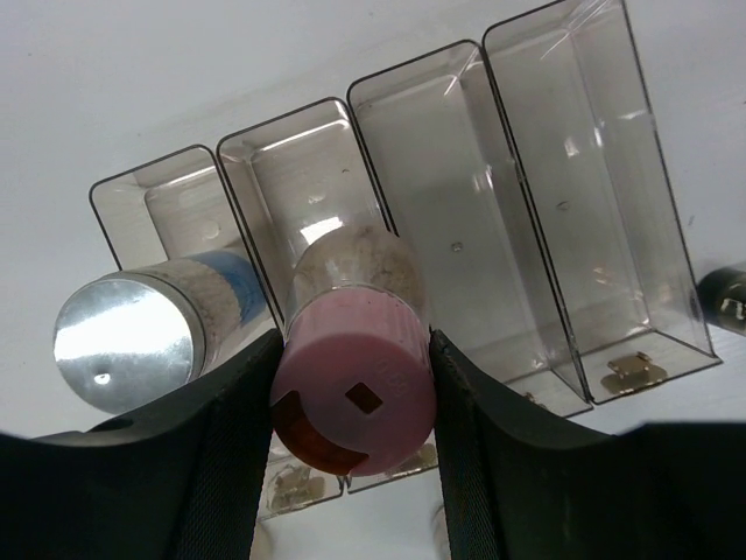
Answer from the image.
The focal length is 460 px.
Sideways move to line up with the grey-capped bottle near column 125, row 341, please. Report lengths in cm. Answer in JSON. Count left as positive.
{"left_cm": 9.1}

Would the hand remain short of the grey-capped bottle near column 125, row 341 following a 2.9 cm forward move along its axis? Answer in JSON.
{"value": false}

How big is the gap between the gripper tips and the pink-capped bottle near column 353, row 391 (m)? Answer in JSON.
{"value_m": 0.029}

